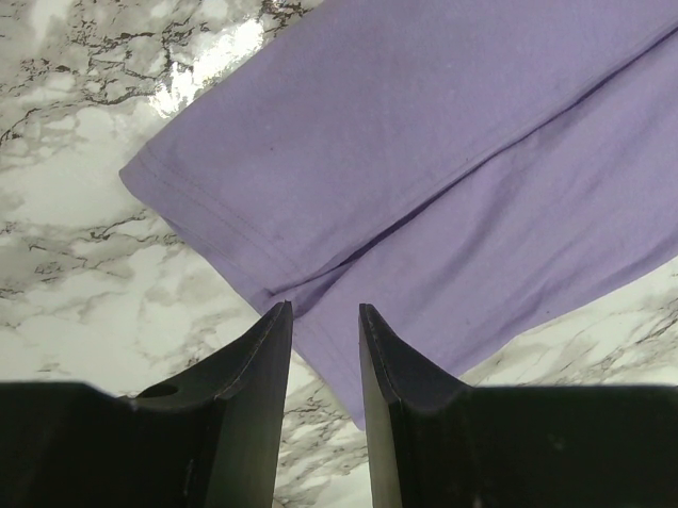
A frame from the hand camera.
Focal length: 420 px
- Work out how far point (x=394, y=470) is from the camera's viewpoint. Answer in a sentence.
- The distance between the lens and point (x=394, y=470) is 5.7 centimeters.
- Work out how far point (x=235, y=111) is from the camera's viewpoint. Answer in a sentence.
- The distance between the lens and point (x=235, y=111) is 19.0 centimeters.
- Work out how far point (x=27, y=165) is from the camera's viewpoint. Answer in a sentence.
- The distance between the lens and point (x=27, y=165) is 19.9 centimeters.
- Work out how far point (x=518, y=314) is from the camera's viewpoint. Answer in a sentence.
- The distance between the lens and point (x=518, y=314) is 26.2 centimeters.
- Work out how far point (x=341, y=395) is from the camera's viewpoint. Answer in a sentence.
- The distance between the lens and point (x=341, y=395) is 28.5 centimeters.
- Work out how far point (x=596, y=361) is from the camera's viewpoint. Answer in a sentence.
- The distance between the lens and point (x=596, y=361) is 29.7 centimeters.
